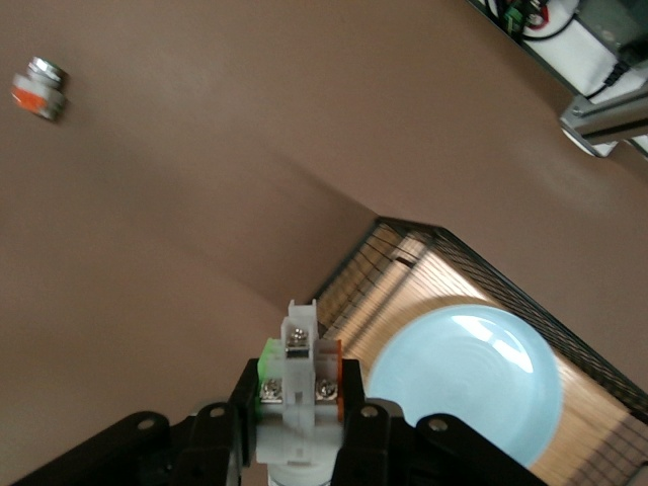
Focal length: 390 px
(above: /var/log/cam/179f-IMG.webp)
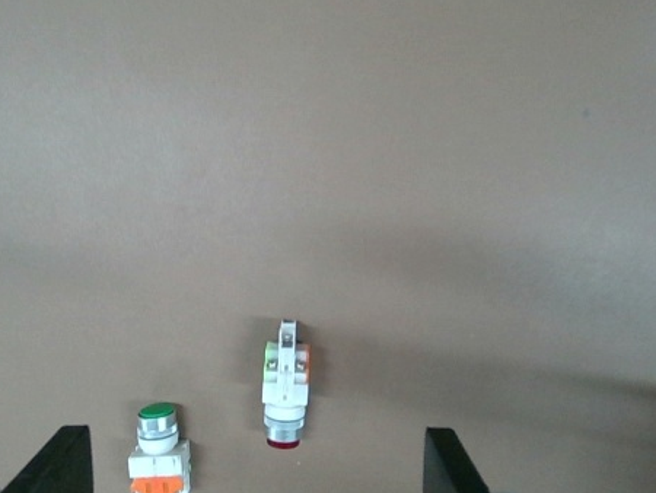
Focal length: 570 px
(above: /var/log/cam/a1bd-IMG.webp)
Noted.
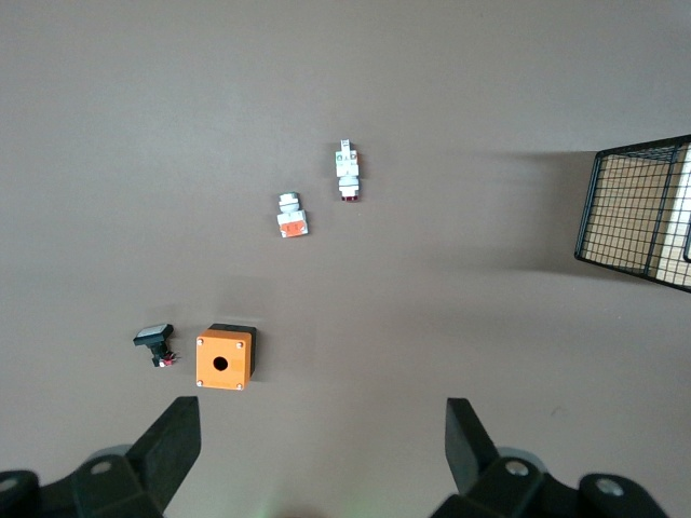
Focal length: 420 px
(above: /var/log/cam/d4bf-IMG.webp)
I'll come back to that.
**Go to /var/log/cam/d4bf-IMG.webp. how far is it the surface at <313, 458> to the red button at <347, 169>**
Best guess: 47.1 cm.

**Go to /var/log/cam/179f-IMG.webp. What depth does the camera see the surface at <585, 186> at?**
It's about 52.1 cm away.

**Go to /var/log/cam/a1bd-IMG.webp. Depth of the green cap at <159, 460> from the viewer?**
The green cap at <159, 460> sits about 38.0 cm away.

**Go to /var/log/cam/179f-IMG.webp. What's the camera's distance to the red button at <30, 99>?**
Close to 46.3 cm.

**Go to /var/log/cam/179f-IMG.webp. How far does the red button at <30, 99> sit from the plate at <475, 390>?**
My estimate is 59.3 cm.

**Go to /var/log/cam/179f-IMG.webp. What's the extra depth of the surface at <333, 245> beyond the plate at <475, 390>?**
Looks like 14.4 cm.

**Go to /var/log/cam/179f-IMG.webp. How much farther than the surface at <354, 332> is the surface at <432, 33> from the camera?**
12.6 cm farther.

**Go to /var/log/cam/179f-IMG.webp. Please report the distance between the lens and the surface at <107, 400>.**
Approximately 53.4 cm.

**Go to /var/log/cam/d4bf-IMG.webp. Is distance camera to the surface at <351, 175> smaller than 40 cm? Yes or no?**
no

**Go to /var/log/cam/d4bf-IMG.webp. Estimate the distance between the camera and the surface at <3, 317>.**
I'd say 66.8 cm.

